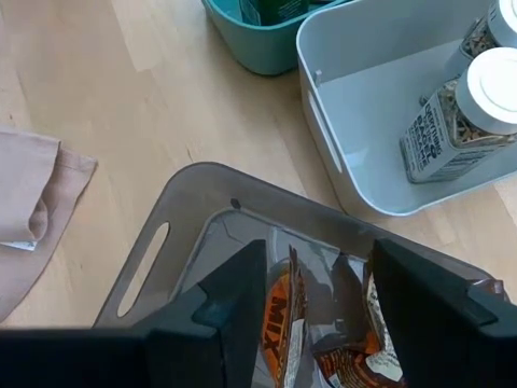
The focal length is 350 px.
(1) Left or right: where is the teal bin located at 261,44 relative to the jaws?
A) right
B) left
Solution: B)
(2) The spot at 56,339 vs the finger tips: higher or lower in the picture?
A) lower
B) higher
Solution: A)
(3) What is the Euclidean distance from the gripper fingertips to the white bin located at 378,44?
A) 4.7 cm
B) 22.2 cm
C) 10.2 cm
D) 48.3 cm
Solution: B)
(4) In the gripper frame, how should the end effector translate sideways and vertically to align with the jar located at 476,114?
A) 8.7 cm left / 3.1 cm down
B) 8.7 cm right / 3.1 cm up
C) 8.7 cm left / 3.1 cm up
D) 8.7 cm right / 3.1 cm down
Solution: B)
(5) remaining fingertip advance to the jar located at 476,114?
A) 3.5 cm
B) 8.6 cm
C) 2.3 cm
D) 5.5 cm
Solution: B)
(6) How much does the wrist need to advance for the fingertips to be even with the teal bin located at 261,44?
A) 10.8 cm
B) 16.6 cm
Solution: B)
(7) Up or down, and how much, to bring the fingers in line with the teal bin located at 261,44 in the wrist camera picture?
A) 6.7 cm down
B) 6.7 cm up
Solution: B)
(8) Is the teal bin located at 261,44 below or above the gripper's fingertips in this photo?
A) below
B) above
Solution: B)
